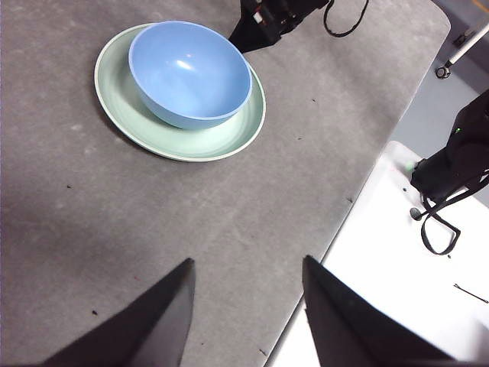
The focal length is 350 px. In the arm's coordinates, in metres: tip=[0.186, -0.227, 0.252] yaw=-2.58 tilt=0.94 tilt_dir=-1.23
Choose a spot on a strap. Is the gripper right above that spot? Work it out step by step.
Strap: pixel (429, 248)
Spot straight below the gripper: (178, 344)
Error right in the picture ≈ 0.320 m
Error up in the picture ≈ 0.129 m
Picture right, in the arm's axes = (cos(yaw), sin(yaw)) = (cos(-2.58), sin(-2.58)) = (-0.846, -0.533)
Picture up, in the arm's axes = (-sin(yaw), cos(yaw)) = (0.533, -0.846)
Move = error right * picture right + error up * picture up = 0.320 * (-0.846, -0.533) + 0.129 * (0.533, -0.846) = (-0.202, -0.280) m
Goal = tip + move = (0.186, -0.227) + (-0.202, -0.280) = (-0.016, -0.507) m
Length of the move = sqrt((-0.202)^2 + (-0.280)^2) = 0.345 m
Lined up (within 0.02 m)? 0.345 >= 0.02, so no
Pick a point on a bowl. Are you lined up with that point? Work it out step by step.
Bowl: pixel (187, 73)
Spot straight below the gripper: (178, 344)
Error right in the picture ≈ -0.023 m, ignoring height (the point only appears right of the landing spot because of the viewpoint)
Error up in the picture ≈ 0.310 m
Picture right, in the arm's axes = (cos(yaw), sin(yaw)) = (cos(-2.58), sin(-2.58)) = (-0.846, -0.533)
Picture up, in the arm's axes = (-sin(yaw), cos(yaw)) = (0.533, -0.846)
Move = error right * picture right + error up * picture up = -0.023 * (-0.846, -0.533) + 0.310 * (0.533, -0.846) = (0.185, -0.250) m
Goal = tip + move = (0.186, -0.227) + (0.185, -0.250) = (0.371, -0.477) m
Length of the move = sqrt(0.185^2 + (-0.250)^2) = 0.311 m
Lined up (within 0.02 m)? 0.311 >= 0.02, so no
